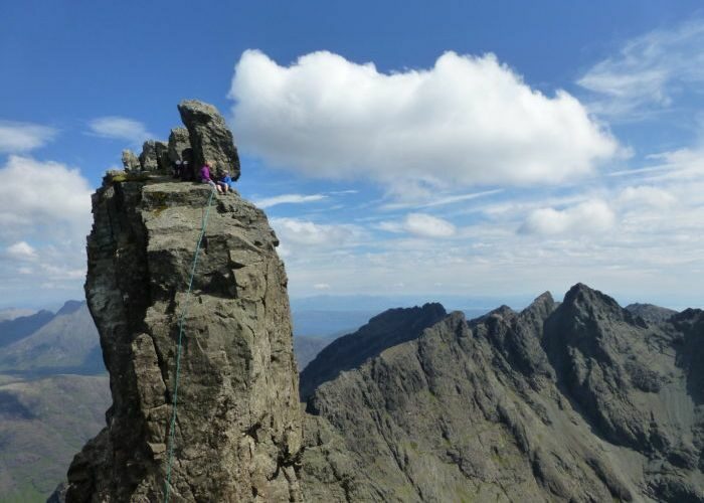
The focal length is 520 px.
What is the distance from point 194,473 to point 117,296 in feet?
33.9

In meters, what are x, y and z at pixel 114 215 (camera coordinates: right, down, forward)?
(-12.32, -1.85, 26.69)

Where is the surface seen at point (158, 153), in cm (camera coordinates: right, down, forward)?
(-1287, -652, 3425)

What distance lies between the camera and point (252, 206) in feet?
80.6

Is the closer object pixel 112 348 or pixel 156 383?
pixel 156 383

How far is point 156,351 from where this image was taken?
720 inches

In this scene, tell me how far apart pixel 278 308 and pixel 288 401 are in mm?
4397

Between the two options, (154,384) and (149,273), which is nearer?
(154,384)

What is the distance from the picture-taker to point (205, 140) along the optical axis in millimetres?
25859

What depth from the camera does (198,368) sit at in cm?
1792

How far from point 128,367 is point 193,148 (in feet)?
38.2

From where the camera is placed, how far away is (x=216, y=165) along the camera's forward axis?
26047 millimetres

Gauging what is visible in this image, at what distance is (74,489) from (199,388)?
10.6m

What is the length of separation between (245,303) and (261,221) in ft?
17.7

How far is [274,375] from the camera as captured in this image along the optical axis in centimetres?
2259

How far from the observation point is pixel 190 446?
1745cm

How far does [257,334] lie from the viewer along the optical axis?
20.3m

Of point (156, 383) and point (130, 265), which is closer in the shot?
point (156, 383)

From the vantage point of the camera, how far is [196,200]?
22.9 m

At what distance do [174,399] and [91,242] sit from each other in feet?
43.4

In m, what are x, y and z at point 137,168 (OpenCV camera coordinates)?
(-15.04, -5.81, 36.09)
